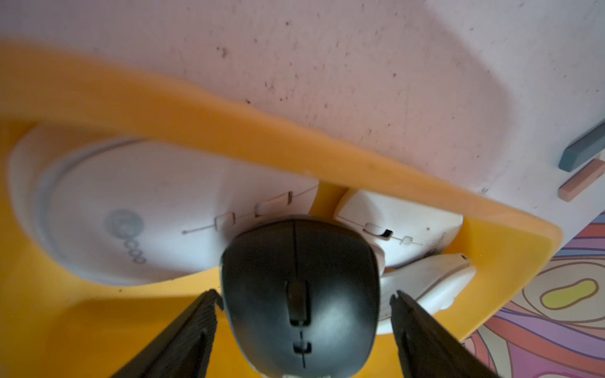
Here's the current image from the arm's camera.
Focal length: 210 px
Q1. Work out how far the point at x=508, y=103 is from the camera's viewpoint.
a: 0.276 m
b: 0.138 m
A1. b

Q2. which is deeper the point at x=215, y=211 or the point at x=535, y=93
a: the point at x=535, y=93
b: the point at x=215, y=211
A2. a

Q3. Tell me whether the point at x=167, y=294 is closer to the camera than the point at x=542, y=357.
a: No
b: Yes
A3. b

Q4. So how far is the point at x=215, y=211 from the point at x=542, y=357?
a: 0.729 m
b: 1.046 m
A4. a

Q5. How far off is the point at x=368, y=223 from whoever took this picture?
a: 0.116 m
b: 0.169 m
A5. a

Q6. The point at x=446, y=57 — depth?
a: 0.055 m
b: 0.106 m
A6. b

